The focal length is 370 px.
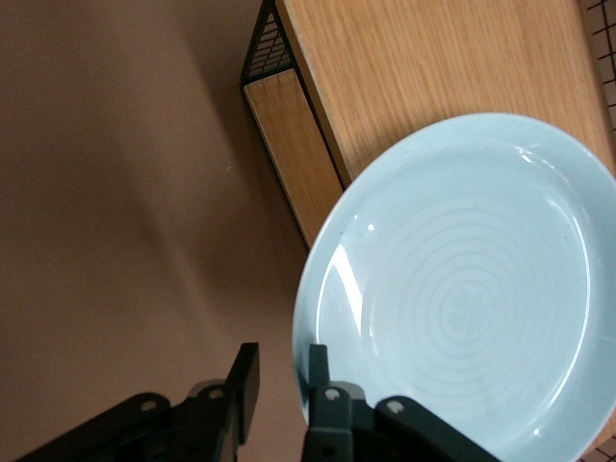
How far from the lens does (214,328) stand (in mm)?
315

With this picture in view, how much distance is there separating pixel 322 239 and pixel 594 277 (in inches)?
6.37

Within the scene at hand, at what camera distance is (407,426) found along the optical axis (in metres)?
0.101

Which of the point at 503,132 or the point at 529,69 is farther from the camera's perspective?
the point at 529,69

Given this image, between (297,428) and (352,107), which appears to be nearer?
(352,107)

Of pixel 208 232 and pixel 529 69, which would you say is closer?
pixel 529 69

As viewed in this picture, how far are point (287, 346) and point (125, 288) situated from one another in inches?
5.68

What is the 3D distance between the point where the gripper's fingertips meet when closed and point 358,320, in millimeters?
38

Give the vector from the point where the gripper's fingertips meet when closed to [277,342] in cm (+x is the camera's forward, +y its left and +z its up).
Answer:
(16.8, 1.8, -3.8)

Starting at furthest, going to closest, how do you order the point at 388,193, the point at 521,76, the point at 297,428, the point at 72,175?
1. the point at 297,428
2. the point at 72,175
3. the point at 521,76
4. the point at 388,193

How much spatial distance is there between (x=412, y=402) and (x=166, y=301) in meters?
0.244

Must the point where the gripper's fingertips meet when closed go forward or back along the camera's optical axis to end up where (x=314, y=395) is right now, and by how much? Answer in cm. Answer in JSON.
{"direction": "back", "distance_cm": 4.3}

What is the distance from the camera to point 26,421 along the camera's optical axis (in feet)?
0.930

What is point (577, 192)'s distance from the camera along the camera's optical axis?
0.189m

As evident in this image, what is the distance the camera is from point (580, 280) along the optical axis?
0.202 metres

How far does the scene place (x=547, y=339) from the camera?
20.0 centimetres

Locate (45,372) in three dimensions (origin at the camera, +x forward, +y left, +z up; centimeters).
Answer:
(28.4, 20.4, -10.8)

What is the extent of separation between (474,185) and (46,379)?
13.03 inches

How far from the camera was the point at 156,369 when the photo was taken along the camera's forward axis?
30.6 cm

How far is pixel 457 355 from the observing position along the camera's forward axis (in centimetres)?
18.7

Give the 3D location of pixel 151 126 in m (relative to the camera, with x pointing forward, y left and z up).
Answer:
(0.291, 0.125, 0.083)

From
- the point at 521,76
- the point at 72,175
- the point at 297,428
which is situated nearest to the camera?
the point at 521,76

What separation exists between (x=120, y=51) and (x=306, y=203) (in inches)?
7.23

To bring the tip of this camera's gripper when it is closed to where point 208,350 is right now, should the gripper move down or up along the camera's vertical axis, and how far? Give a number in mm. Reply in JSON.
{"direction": "down", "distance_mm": 41}

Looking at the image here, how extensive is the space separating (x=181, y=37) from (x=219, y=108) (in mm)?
61

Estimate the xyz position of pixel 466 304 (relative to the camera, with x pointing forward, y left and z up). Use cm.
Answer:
(18.5, -7.8, -3.6)

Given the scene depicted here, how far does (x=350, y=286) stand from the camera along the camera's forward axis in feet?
0.536
